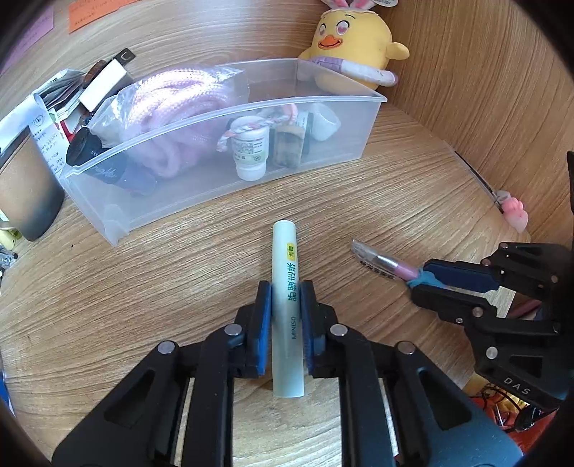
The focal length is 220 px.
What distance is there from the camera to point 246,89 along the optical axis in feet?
0.371

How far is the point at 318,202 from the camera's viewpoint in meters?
0.176

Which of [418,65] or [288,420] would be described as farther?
[418,65]

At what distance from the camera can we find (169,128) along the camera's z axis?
0.329 feet

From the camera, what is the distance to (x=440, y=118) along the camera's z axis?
0.265 meters

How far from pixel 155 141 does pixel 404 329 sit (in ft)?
0.625

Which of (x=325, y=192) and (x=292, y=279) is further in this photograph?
(x=325, y=192)

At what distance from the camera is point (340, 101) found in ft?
0.466

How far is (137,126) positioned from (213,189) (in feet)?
0.263

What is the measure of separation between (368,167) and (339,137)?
5.2cm

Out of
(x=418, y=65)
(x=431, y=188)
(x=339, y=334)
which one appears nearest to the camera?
(x=339, y=334)

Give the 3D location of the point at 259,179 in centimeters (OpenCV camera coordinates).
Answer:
(-2.3, -4.3, 17.6)

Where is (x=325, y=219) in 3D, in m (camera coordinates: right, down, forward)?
(0.029, -0.010, 0.166)

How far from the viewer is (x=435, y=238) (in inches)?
6.37

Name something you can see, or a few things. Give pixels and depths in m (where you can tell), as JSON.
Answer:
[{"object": "clear bin", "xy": [222, 186]}, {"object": "pale green tube", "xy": [286, 287], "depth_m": 0.119}, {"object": "worktop", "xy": [143, 280], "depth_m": 0.127}]

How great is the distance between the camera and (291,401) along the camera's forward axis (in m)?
0.093

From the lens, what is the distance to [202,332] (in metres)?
0.113

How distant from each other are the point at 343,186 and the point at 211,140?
118 mm
